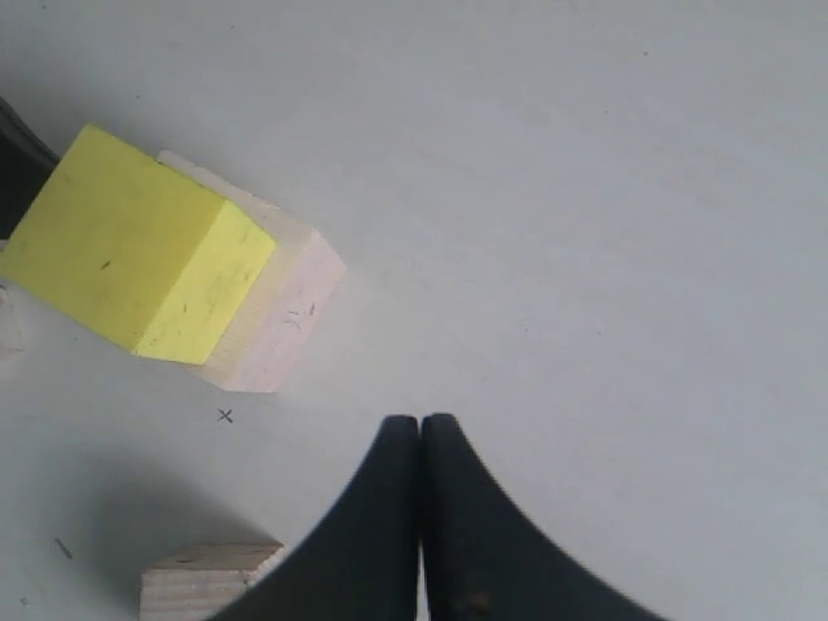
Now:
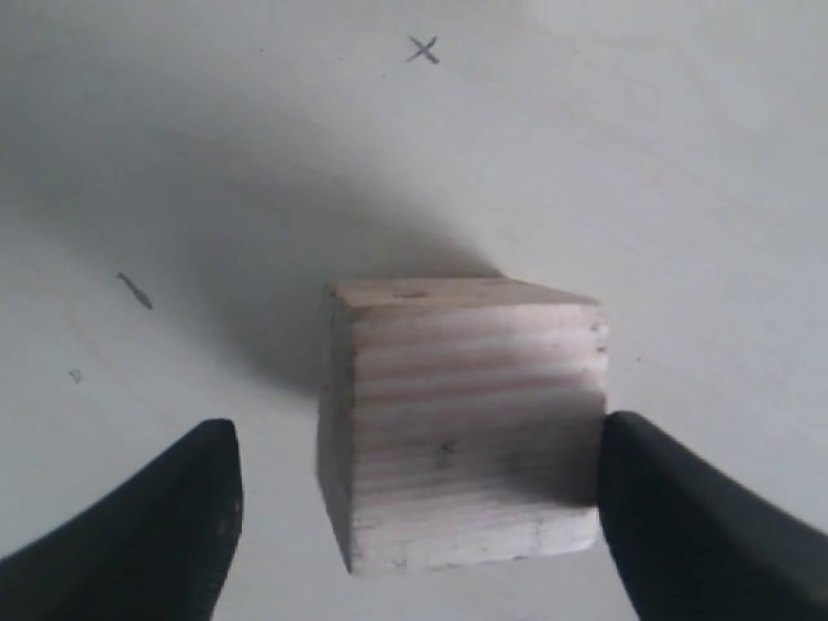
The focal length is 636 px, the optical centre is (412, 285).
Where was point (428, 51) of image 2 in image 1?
[228, 416]
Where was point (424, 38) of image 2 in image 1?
[225, 409]
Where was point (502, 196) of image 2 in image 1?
[263, 489]
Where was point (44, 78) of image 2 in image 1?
[26, 429]
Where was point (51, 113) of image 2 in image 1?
[27, 448]
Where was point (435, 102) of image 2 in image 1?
[231, 441]
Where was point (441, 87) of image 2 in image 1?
[234, 433]
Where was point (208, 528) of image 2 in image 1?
on the gripper
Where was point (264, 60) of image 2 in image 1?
[145, 420]
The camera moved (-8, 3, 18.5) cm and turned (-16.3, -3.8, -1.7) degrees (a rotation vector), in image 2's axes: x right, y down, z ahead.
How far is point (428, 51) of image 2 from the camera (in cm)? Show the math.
Same point in image 1: (228, 416)
Lens distortion: small
With the camera's turn undone = (228, 416) rotated by (16.3, 3.8, 1.7) degrees = (275, 228)
Disparity in y = 228 - 51 = 177 px
Pixels from centre = 228 - 285 = -57 px
Depth = (focal length * move down - pixels from centre * move ahead) / disparity = (636 * 3 - (-57) * 18.5) / 177 = (1908 - (-1054.5)) / 177 = 2962.5 / 177 = 16.7 cm
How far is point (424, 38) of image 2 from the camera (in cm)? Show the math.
Same point in image 1: (225, 409)
Lens distortion: small
With the camera's turn undone = (225, 409) rotated by (16.3, 3.8, 1.7) degrees = (272, 221)
Disparity in y = 221 - 38 = 183 px
Pixels from centre = 221 - 285 = -64 px
Depth = (focal length * move down - pixels from centre * move ahead) / disparity = (636 * 3 - (-64) * 18.5) / 183 = (1908 - (-1184)) / 183 = 3092 / 183 = 16.9 cm
